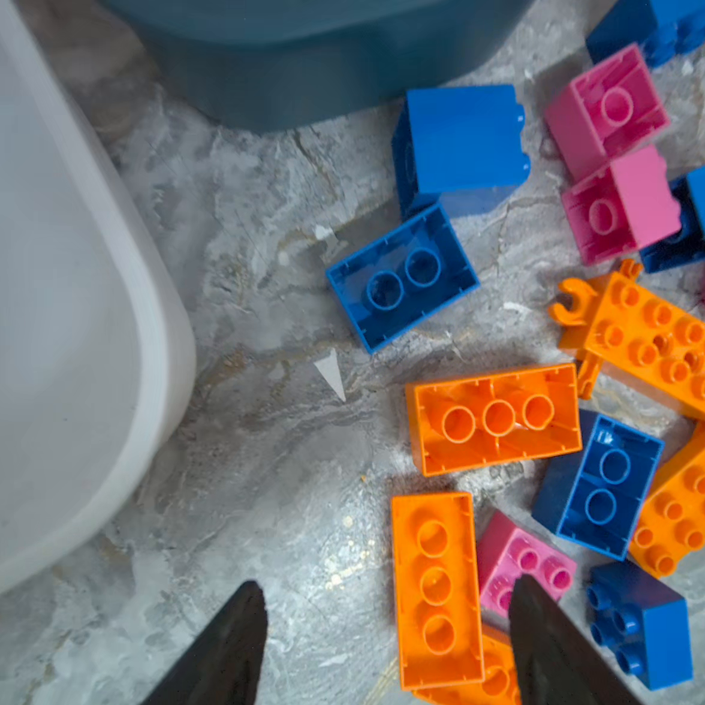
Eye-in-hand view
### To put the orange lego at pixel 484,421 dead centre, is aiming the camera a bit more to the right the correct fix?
yes

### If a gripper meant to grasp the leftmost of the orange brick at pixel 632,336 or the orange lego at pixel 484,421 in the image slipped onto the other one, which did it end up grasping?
the orange brick

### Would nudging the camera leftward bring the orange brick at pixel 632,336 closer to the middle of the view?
no

